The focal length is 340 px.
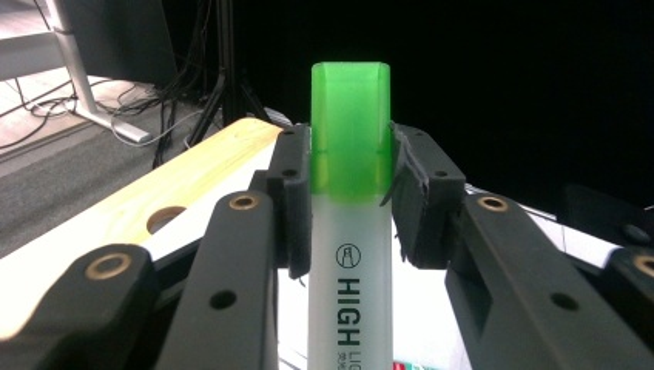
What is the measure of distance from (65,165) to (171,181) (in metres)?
1.199

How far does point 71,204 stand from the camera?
1.150 meters

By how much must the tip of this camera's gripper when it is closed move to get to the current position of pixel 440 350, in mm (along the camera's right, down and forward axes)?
(90, 143, 170)

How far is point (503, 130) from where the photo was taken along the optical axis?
0.962 metres

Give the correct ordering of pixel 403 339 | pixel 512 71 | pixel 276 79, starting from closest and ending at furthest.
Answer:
pixel 403 339
pixel 512 71
pixel 276 79

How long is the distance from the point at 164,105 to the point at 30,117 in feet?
1.797

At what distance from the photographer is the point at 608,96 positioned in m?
0.816

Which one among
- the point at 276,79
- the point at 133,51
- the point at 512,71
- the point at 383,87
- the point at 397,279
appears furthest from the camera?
the point at 133,51

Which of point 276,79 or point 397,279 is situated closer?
point 397,279

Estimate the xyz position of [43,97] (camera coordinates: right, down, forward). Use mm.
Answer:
(-1363, -421, 1598)

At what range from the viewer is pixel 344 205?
86 mm

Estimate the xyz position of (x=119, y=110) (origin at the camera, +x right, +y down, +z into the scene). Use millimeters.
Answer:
(-989, -357, 1584)

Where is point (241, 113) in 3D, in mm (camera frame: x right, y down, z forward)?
(-375, -315, 1465)

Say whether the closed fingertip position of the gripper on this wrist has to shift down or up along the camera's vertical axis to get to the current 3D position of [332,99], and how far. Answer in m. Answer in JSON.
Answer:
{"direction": "up", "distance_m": 0.018}

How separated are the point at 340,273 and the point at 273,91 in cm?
132.2

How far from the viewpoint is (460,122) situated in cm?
101.1

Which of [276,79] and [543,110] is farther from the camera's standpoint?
[276,79]

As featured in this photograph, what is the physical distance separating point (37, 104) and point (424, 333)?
1974 millimetres

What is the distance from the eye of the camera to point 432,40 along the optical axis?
3.100 ft

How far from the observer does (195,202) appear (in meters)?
0.397

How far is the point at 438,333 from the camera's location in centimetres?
28.9

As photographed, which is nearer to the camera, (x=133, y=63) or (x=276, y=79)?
(x=276, y=79)

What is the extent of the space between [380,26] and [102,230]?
924 millimetres

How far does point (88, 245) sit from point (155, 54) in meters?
1.447

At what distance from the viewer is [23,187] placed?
46.26 inches

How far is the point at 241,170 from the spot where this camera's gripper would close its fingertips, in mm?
337

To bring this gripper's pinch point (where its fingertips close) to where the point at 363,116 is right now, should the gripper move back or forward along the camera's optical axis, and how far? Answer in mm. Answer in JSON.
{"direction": "back", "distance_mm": 18}
